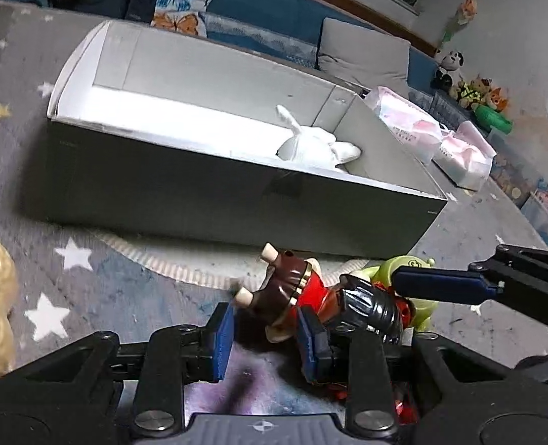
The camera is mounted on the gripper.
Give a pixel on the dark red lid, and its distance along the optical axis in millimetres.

The camera can't see the dark red lid from here.

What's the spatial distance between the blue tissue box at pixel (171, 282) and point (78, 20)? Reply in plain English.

I can't find the blue tissue box in this picture.

Identify the one closer to the camera: point (545, 138) or the white plush toy. Reply in plain English.

The white plush toy is nearer the lens.

